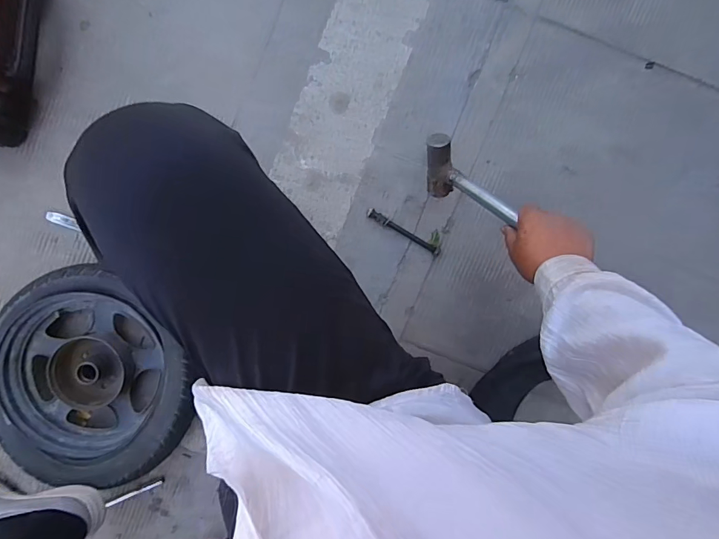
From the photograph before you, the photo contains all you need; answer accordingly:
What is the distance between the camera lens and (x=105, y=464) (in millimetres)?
654

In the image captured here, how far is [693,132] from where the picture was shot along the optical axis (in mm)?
677

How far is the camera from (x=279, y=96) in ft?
2.295

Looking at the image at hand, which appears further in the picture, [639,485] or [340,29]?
[340,29]

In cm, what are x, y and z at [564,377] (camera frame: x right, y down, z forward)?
(20.3, 10.6, 40.6)

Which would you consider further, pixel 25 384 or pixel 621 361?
pixel 25 384

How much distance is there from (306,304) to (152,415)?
485 millimetres

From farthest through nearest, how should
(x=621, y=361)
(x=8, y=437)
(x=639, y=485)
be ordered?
(x=8, y=437), (x=621, y=361), (x=639, y=485)

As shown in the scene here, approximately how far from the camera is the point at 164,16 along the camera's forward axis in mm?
689

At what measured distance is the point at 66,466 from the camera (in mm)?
680

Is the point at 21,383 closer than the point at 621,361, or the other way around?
the point at 621,361

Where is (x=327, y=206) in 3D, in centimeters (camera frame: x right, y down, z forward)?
(-5.5, -11.0, 71.3)

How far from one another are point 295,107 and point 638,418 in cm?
64.4

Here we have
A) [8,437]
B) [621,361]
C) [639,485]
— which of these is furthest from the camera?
[8,437]

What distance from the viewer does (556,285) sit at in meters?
0.423

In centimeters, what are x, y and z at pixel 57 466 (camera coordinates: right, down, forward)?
(-48.8, 31.8, 67.6)

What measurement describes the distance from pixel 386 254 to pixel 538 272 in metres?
0.313

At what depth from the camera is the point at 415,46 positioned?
691 mm

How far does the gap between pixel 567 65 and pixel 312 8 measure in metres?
0.447

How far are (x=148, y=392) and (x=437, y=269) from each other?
1.791 ft

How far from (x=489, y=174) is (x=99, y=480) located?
808mm

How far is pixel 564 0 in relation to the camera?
691 mm

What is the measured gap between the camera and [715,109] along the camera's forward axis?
2.222 feet
